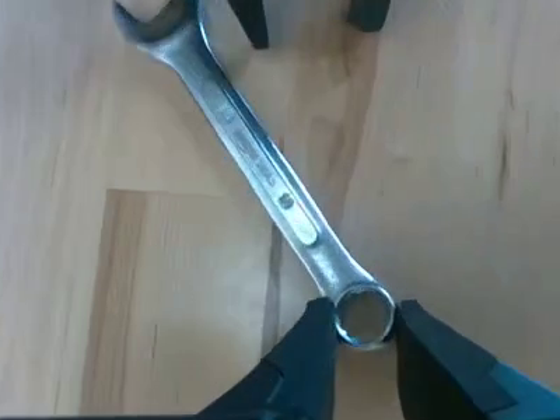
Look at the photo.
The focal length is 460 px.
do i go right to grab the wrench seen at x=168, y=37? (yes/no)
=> No.
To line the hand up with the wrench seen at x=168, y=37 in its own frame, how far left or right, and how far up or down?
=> Left: 51 millimetres and up: 65 millimetres.
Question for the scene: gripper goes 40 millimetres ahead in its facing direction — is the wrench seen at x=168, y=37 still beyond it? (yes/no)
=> No.
